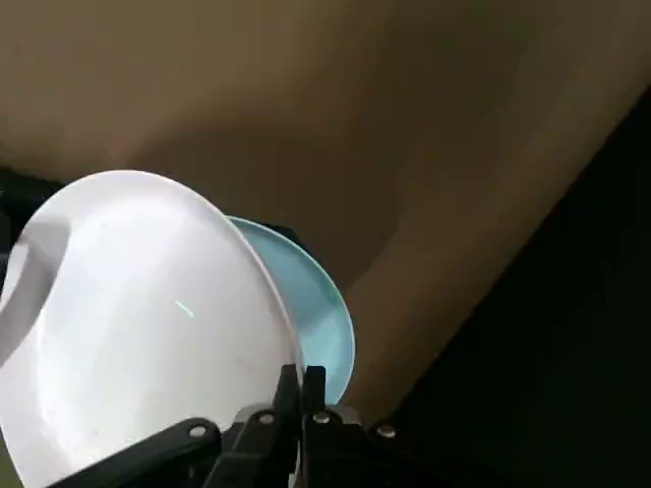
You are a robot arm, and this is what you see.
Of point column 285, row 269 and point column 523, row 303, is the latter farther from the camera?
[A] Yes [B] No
A
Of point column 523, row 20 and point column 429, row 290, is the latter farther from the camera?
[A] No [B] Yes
B
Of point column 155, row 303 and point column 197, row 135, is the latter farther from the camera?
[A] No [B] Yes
B
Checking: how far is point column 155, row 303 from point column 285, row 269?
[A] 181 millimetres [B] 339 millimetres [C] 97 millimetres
C
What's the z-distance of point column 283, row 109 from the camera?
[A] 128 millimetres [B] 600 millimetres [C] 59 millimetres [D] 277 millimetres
D
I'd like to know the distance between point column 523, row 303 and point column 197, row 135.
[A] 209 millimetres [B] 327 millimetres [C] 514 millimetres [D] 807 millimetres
C
